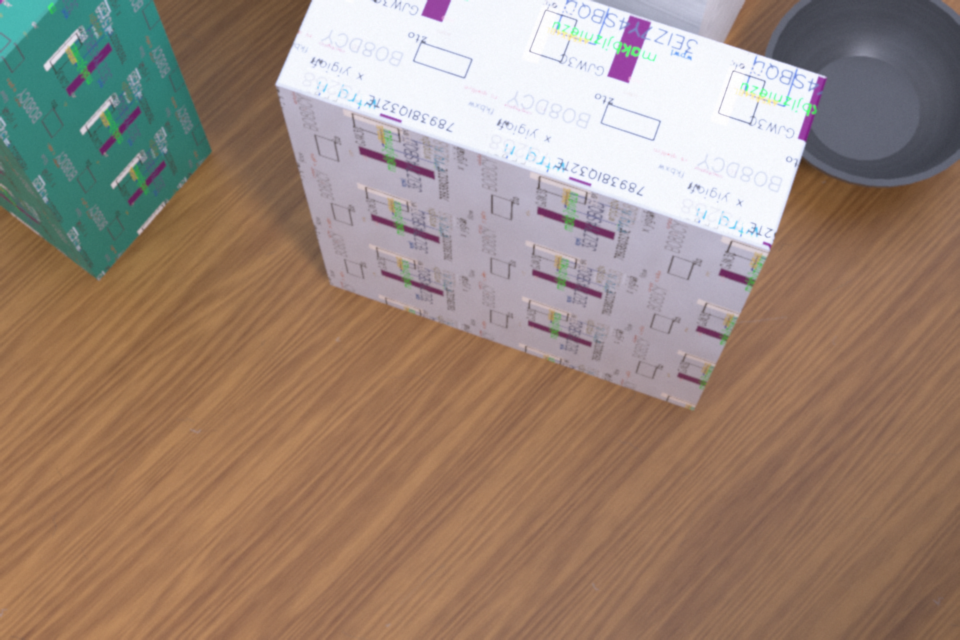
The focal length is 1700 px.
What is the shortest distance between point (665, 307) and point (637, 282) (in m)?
0.019

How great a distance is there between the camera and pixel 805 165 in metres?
0.731

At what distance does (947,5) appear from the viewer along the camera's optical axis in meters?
0.718

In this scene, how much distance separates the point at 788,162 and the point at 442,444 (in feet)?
0.755

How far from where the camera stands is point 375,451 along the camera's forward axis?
0.694 m

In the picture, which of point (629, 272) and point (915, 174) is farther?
point (915, 174)

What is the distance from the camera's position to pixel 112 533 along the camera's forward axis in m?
0.684

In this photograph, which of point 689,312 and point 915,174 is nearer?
point 689,312

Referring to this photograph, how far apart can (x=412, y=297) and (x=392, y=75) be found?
6.90 inches

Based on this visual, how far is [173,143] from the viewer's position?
2.274ft

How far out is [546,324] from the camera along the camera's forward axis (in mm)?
659

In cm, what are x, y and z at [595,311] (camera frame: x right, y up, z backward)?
(4.2, 0.3, -62.3)

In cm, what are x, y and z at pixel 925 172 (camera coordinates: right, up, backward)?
(18.2, 6.0, -69.6)

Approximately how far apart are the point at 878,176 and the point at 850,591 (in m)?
0.174

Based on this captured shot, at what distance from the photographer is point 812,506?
687mm

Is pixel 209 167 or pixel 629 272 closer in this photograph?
pixel 629 272

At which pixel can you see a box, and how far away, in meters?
(546, 174), 0.518 meters

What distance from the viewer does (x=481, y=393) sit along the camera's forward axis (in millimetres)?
701
